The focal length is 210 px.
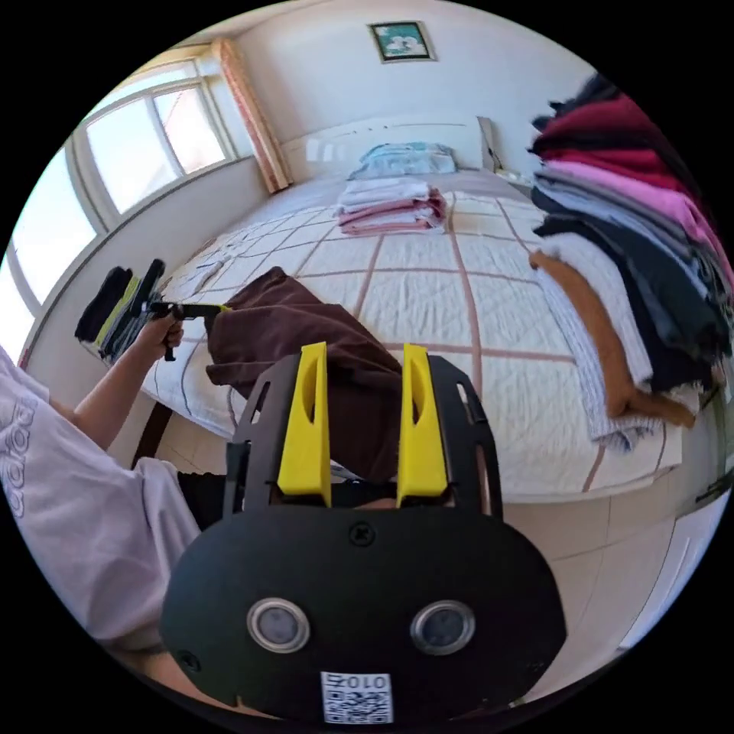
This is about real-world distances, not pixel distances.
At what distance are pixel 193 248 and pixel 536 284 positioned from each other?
72.39 inches

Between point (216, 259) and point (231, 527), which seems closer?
point (231, 527)

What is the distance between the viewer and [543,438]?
19.5cm

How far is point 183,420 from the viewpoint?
1064mm

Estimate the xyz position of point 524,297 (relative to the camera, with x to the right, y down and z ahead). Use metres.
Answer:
(0.281, -0.138, 0.308)

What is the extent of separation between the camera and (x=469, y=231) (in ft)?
1.514

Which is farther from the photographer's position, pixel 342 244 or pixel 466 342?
pixel 342 244

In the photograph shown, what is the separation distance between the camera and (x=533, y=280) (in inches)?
12.99

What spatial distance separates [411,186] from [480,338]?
463mm

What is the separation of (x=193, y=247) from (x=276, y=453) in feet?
5.836

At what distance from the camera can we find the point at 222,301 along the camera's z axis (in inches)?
19.17

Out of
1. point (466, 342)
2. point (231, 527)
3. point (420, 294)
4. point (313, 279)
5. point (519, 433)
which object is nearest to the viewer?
point (231, 527)

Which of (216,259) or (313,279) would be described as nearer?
(313,279)

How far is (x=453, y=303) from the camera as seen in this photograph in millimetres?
320

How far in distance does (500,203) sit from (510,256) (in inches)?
19.50

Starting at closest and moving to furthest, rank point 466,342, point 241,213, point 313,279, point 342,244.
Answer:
1. point 466,342
2. point 313,279
3. point 342,244
4. point 241,213

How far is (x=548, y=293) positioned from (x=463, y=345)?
0.216m

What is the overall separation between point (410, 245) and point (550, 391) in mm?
431

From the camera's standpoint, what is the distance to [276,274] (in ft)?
1.490

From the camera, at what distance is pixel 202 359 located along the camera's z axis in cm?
37.5

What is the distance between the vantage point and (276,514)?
0.047m

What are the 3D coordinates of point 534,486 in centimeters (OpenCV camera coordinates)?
(20.6, 13.8, 19.5)

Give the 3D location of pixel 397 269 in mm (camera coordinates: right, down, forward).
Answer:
(61, -214, 401)
